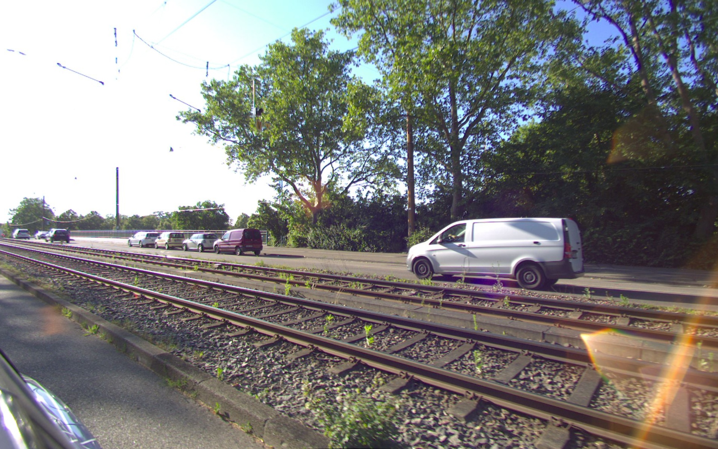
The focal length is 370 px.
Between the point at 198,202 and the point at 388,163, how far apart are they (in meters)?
33.4

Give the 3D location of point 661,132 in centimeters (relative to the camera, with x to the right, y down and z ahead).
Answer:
(1344, -385, 1626)

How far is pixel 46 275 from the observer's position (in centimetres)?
1192

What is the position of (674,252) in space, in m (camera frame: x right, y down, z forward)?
(12.77, 1.11, 14.84)

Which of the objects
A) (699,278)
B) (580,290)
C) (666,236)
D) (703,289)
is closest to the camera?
(580,290)

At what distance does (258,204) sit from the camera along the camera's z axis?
36.1 meters

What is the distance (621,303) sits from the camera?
23.6 feet

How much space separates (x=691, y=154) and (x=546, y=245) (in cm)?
911

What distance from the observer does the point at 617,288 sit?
1058 centimetres

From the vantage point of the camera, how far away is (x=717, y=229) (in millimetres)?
14940

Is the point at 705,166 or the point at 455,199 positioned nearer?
the point at 705,166

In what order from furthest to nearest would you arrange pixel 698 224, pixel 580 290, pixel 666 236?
pixel 698 224
pixel 666 236
pixel 580 290

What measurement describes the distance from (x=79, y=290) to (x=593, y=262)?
12.1 m

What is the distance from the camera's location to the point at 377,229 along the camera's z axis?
83.7ft

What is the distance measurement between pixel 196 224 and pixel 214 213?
291 cm

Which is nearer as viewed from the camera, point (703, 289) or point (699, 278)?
point (703, 289)

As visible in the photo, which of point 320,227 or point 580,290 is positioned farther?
point 320,227

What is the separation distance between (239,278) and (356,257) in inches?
466

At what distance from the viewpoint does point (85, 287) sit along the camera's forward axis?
31.6 feet

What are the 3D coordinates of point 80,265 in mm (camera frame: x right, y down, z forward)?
(-11586, 1727, 15850)

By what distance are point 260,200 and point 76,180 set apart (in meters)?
27.7

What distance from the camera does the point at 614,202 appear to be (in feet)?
53.6

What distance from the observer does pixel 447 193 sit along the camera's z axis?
23653mm
